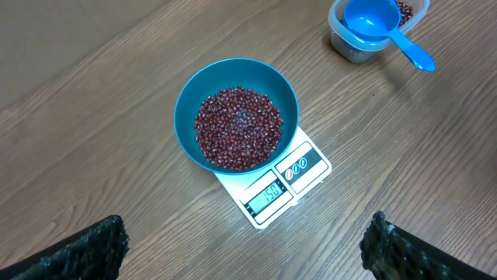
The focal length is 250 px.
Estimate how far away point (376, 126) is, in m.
0.425
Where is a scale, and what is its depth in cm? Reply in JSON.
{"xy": [308, 165], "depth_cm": 39.4}
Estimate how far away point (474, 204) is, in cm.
37.9
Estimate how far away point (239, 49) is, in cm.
49.0
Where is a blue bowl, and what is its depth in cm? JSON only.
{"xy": [185, 109], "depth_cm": 36.2}
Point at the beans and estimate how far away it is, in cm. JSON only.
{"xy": [236, 127], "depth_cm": 38.7}
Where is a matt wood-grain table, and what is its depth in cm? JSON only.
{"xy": [116, 85], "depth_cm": 48.3}
